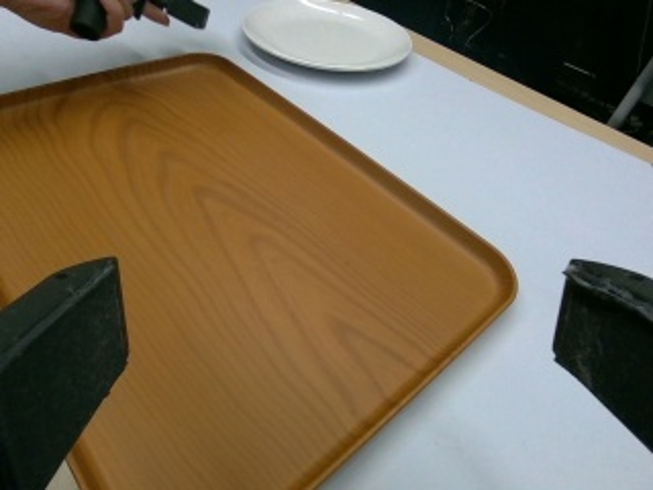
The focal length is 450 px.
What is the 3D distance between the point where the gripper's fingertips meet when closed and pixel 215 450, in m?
0.133

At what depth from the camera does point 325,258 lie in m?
0.289

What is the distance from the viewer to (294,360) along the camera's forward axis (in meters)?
0.236

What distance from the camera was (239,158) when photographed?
1.142 feet

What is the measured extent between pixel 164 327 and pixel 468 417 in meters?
0.167

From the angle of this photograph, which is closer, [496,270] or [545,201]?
[496,270]

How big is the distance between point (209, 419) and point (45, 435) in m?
0.155

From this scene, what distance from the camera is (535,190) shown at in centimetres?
37.9

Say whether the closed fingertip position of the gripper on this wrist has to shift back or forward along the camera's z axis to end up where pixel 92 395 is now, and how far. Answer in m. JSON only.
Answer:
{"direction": "back", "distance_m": 0.038}

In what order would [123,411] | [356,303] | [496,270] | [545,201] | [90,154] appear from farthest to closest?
[545,201] > [90,154] > [496,270] > [356,303] > [123,411]

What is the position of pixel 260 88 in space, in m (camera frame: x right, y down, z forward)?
(-0.063, -0.148, 0.416)

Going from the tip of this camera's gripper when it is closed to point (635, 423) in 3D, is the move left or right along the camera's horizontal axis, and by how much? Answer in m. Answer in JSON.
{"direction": "right", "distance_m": 0.049}

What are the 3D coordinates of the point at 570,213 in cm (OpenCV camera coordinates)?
(19.5, -2.5, 36.5)

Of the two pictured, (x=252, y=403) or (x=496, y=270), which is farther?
(x=496, y=270)

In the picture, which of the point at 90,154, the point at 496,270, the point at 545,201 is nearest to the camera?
the point at 496,270

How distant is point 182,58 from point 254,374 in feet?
1.132

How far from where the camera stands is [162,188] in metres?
0.311

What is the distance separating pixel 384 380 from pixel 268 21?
1.542 ft

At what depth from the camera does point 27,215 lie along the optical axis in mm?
278

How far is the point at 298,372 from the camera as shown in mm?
231

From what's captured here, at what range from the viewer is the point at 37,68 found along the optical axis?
40.9 centimetres

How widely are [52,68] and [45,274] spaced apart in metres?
0.269

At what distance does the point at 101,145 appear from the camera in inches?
13.18

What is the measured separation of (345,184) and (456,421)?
7.32 inches

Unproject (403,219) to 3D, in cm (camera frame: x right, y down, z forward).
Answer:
(5.5, -1.9, 32.7)

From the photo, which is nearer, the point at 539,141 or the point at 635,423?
the point at 635,423

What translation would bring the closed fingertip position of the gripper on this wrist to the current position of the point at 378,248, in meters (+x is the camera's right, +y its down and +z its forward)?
(0.032, -0.004, 0.190)
